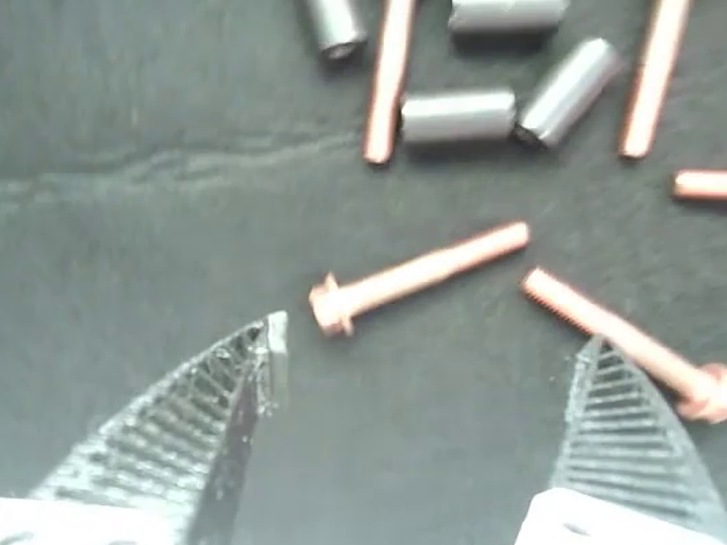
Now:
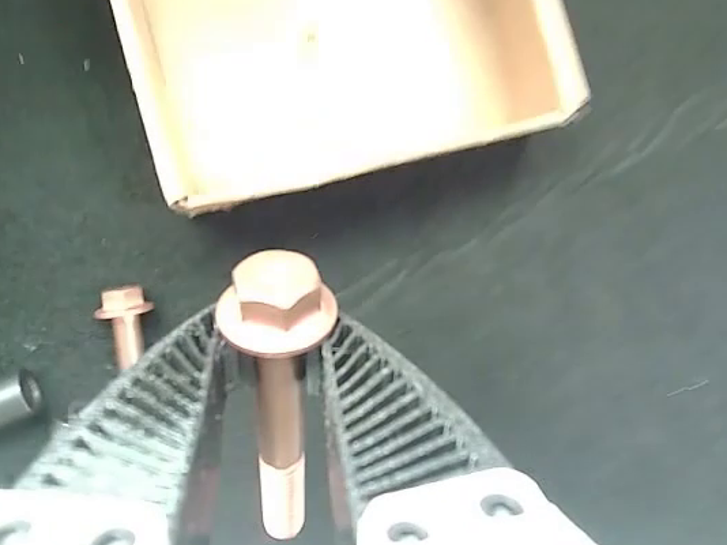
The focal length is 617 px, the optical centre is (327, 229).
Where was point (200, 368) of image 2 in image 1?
on the gripper
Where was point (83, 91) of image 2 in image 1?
out of view
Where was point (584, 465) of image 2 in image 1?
out of view
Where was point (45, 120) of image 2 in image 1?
out of view
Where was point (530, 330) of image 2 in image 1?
out of view
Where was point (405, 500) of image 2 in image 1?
on the gripper
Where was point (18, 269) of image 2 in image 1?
out of view
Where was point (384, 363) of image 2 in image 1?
on the gripper
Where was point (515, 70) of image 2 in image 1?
out of view
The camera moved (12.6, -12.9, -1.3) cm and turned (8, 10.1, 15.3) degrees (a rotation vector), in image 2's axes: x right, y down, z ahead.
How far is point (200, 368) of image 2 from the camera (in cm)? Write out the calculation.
Match in image 1: it moves with the camera, so can't triangulate
Estimated depth ≈ 10.4 cm
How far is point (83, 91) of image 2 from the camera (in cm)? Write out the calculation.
Match in image 1: out of view, so can't triangulate
Estimated depth ≈ 24.1 cm
